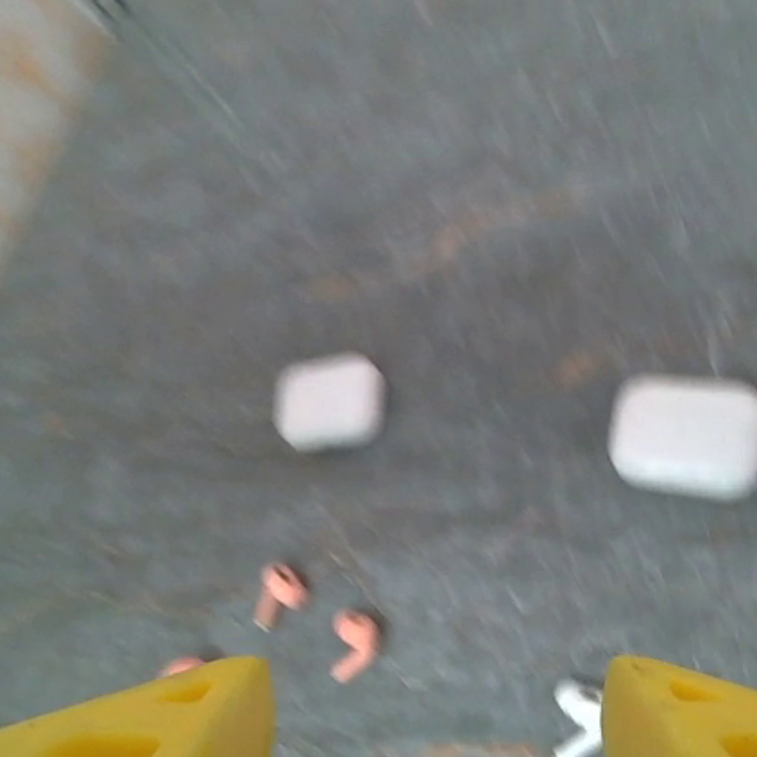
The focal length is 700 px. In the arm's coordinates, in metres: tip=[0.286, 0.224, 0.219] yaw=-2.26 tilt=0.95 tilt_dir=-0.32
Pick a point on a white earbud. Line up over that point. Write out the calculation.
White earbud: at (577, 716)
Spot straight below the gripper: (685, 708)
Offset right in the image: about -0.039 m
Offset up in the image: about -0.002 m
Image right, in the arm's axes = (cos(yaw), sin(yaw)) = (cos(-2.26), sin(-2.26)) = (-0.636, -0.772)
Image up, in the arm's axes = (-sin(yaw), cos(yaw)) = (0.772, -0.636)
Move = offset right * image right + offset up * image up = -0.039 * (-0.636, -0.772) + (-0.002) * (0.772, -0.636) = (0.023, 0.031) m
New position = tip + move = (0.286, 0.224) + (0.023, 0.031) = (0.309, 0.255) m
Length of the move = sqrt(0.023^2 + 0.031^2) = 0.039 m
Lined up before the move (within 0.02 m)? 0.039 >= 0.02, so no
